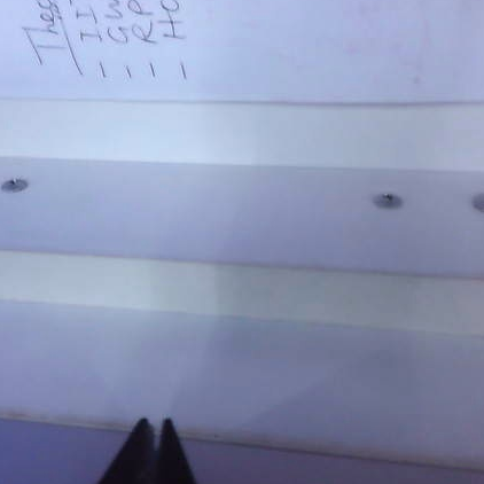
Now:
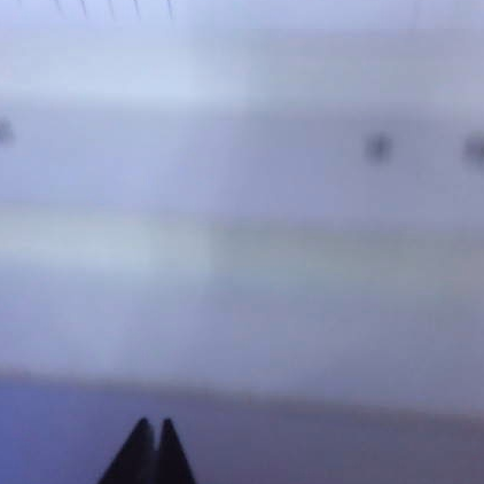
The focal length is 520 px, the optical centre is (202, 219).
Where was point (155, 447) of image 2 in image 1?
on the gripper
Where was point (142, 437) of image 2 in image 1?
on the gripper
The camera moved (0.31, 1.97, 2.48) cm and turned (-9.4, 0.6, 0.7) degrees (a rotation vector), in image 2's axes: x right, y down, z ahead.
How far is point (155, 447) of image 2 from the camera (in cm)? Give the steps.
In image 1: it moves with the camera, so can't triangulate
Depth by eye ≈ 8.4 cm
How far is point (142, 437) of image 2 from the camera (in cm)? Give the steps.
In image 1: it moves with the camera, so can't triangulate
Depth by eye ≈ 8.6 cm
